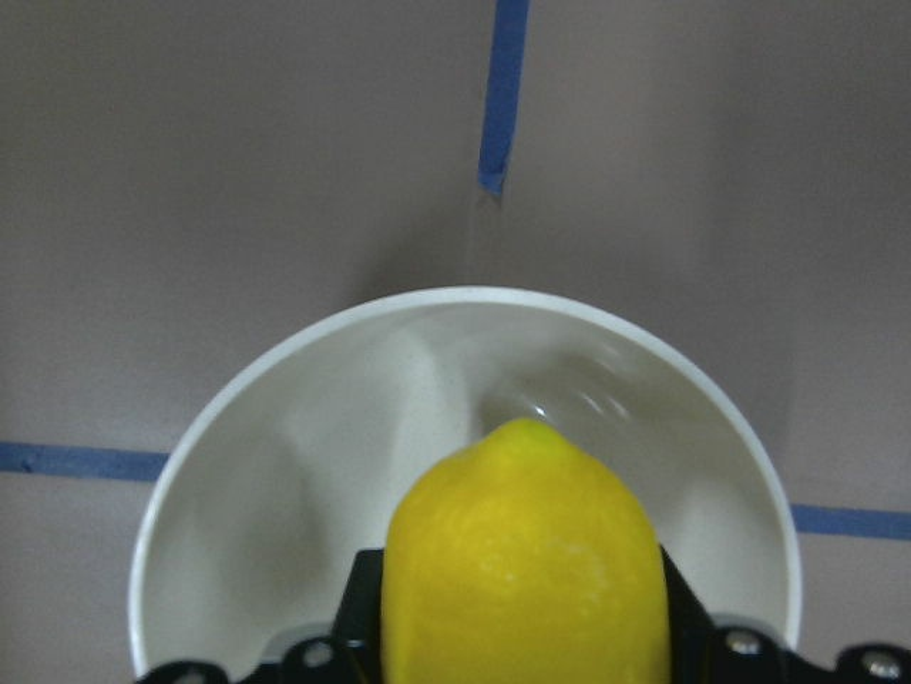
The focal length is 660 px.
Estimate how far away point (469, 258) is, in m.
0.204
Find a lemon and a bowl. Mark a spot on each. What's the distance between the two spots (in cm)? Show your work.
Lemon: pixel (523, 573), depth ≈ 12.3 cm
Bowl: pixel (289, 473), depth ≈ 18.8 cm
Offset across the image ≈ 6.0 cm
Depth offset = 18.8 − 12.3 = 6.5 cm
Total distance = √(offset across the image² + depth offset²) = √(6.0² + 6.5²) = 8.8 cm
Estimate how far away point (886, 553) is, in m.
0.225
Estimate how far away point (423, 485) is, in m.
0.142
